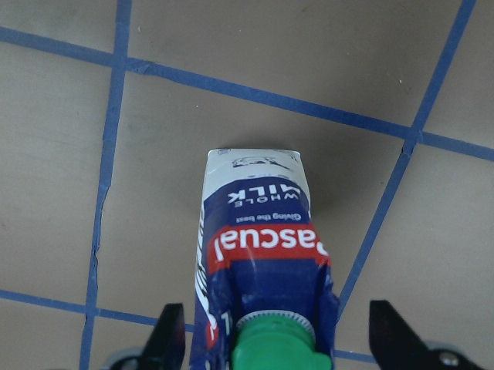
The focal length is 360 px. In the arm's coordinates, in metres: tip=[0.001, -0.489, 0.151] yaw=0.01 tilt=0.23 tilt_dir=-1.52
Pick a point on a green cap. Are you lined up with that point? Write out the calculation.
Green cap: pixel (273, 342)
Going straight down, the gripper lands at: (261, 196)
Error right in the picture: about -0.004 m
Error up in the picture: about 0.017 m (as if seen from straight overhead; perspective puts the point's pixel below the landing spot)
Picture right, in the arm's axes = (cos(yaw), sin(yaw)) = (cos(0.01), sin(0.01)) = (1.000, 0.010)
Picture up, in the arm's axes = (-sin(yaw), cos(yaw)) = (-0.010, 1.000)
Move = error right * picture right + error up * picture up = -0.004 * (1.000, 0.010) + 0.017 * (-0.010, 1.000) = (-0.004, 0.017) m
Target = tip + move = (0.001, -0.489) + (-0.004, 0.017) = (-0.003, -0.472) m
Distance to move = sqrt((-0.004)^2 + 0.017^2) = 0.017 m
Lined up (within 0.02 m)? 0.017 < 0.02, so yes
